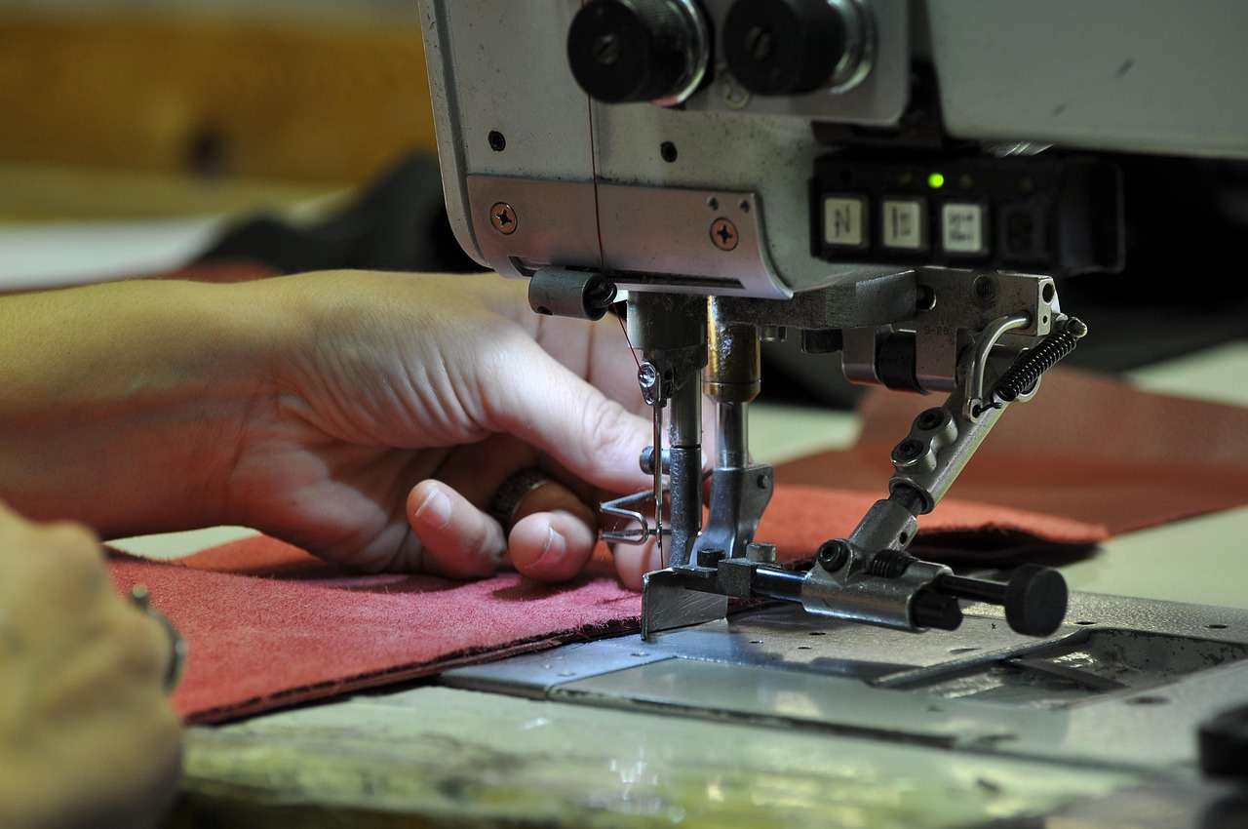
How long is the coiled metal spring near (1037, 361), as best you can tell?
Around 3.0 cm long.
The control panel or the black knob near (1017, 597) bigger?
That would be the control panel.
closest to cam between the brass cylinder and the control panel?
Looks like the control panel.
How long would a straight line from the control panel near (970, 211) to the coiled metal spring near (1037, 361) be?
Straight line: 7.7 cm.
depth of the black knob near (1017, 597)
Its depth is about 60.4 cm.
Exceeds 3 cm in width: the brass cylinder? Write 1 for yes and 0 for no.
0
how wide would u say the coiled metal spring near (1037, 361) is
0.7 cm, roughly.
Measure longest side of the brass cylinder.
around 2.9 cm
